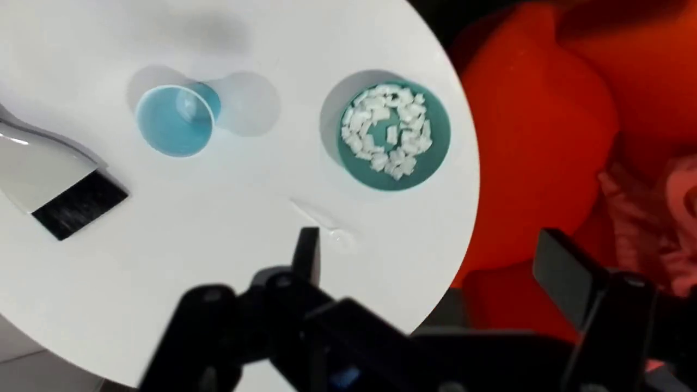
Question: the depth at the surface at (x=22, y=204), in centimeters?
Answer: 61.6 cm, roughly.

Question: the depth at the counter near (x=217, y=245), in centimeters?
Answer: 71.3 cm, roughly.

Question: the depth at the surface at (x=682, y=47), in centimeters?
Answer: 72.1 cm, roughly.

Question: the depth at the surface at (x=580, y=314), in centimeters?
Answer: 13.0 cm, roughly.

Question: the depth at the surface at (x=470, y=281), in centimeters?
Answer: 131.8 cm, roughly.

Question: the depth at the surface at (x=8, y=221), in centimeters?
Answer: 65.6 cm, roughly.

